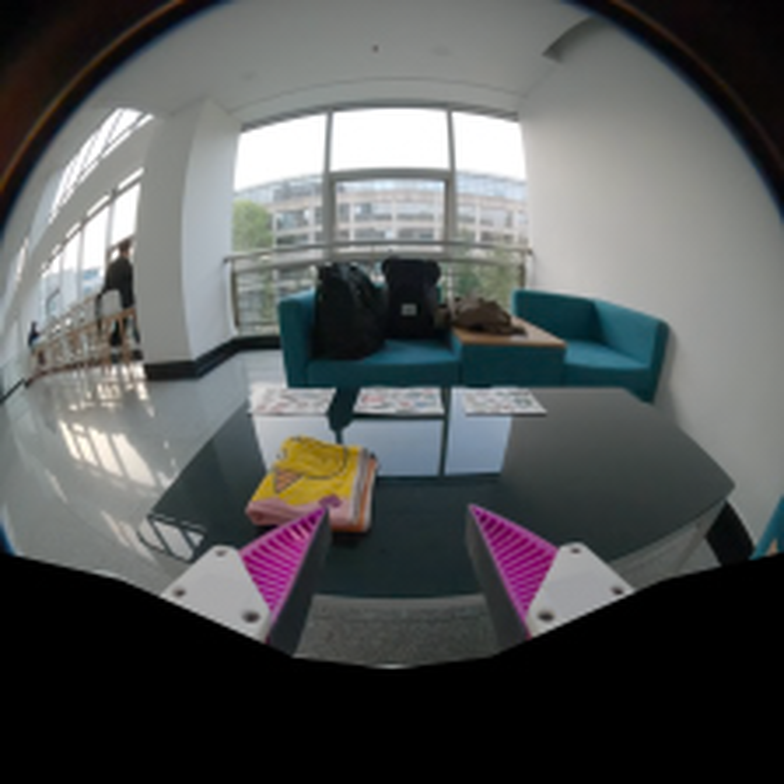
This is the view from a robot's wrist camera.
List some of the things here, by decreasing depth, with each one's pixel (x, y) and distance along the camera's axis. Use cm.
black backpack: [414, 285], 149.5 cm
teal sofa: [607, 344], 146.4 cm
brown bag: [470, 313], 119.4 cm
teal sofa: [397, 362], 117.5 cm
black backpack: [351, 309], 112.3 cm
wooden side table: [533, 355], 111.3 cm
printed paper sheet: [267, 400], 77.5 cm
printed paper sheet: [369, 400], 76.8 cm
printed paper sheet: [477, 400], 76.1 cm
yellow folded towel: [309, 474], 44.2 cm

